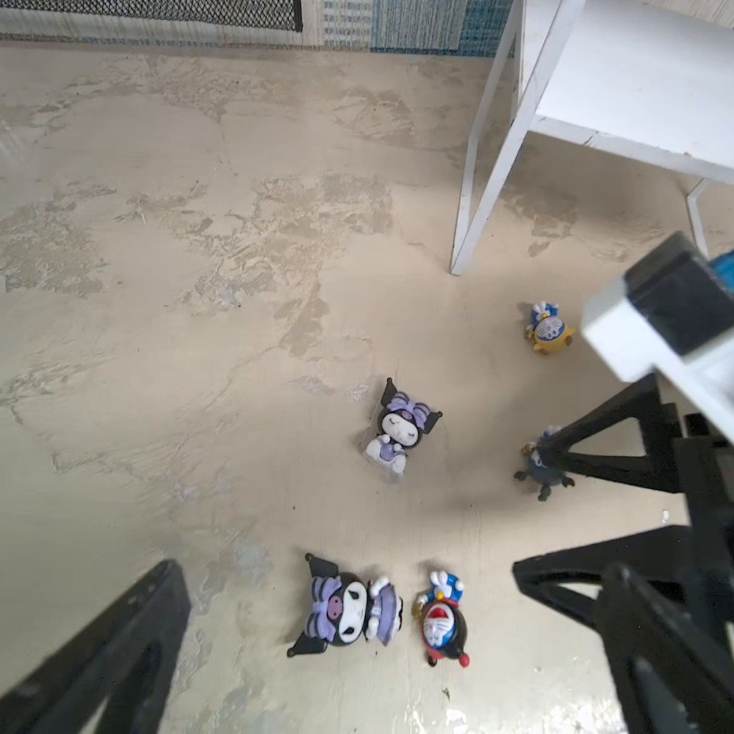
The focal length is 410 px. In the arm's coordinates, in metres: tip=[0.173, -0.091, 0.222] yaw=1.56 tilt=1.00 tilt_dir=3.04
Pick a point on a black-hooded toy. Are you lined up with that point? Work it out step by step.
Black-hooded toy: pixel (353, 610)
Going straight down, the gripper lands at: (354, 602)
Gap right in the image ≈ -0.001 m
Gap up in the image ≈ -0.004 m
Image right, in the arm's axes = (cos(yaw), sin(yaw)) = (cos(1.56), sin(1.56)) = (0.011, 1.000)
Image up, in the arm's axes = (-sin(yaw), cos(yaw)) = (-1.000, 0.011)
Move = gap right × image right + gap up × image up = -0.001 × (0.011, 1.000) + (-0.004) × (-1.000, 0.011) = (0.004, -0.001) m
Target = tip + move = (0.173, -0.091) + (0.004, -0.001) = (0.177, -0.092) m
Distance to move = √(0.004² + (-0.001)²) = 0.004 m
Lined up (within 0.02 m)? 0.004 < 0.02, so yes
